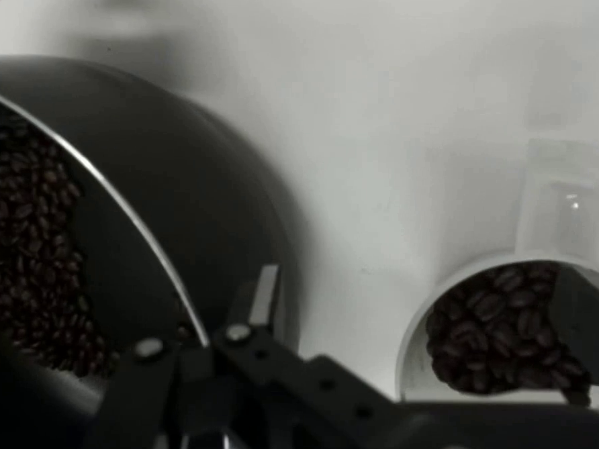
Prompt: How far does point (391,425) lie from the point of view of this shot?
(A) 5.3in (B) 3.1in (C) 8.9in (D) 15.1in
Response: B

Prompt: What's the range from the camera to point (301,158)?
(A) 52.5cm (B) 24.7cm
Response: B

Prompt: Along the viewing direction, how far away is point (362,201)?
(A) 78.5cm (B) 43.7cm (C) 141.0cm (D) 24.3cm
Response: D

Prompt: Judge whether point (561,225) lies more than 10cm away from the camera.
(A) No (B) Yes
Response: B

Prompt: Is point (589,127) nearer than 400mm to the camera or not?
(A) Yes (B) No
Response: A

